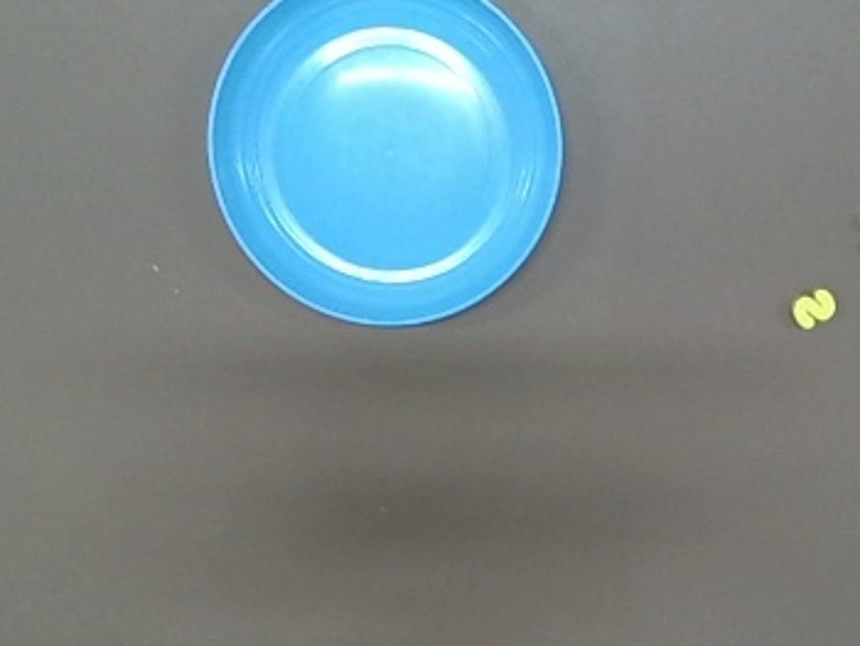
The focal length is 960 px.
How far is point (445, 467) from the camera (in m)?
0.598
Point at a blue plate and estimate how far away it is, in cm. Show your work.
Position in the image: (387, 133)
Opposite edges: (210, 146), (561, 146)
Size in pixels = 561 - 210 = 351 px
True size ≈ 19.7 cm
Depth = focal length · true size / size in pixels = 960 · 19.7 / 351 = 53.9 cm
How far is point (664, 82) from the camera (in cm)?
54.6
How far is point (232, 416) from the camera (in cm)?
59.1
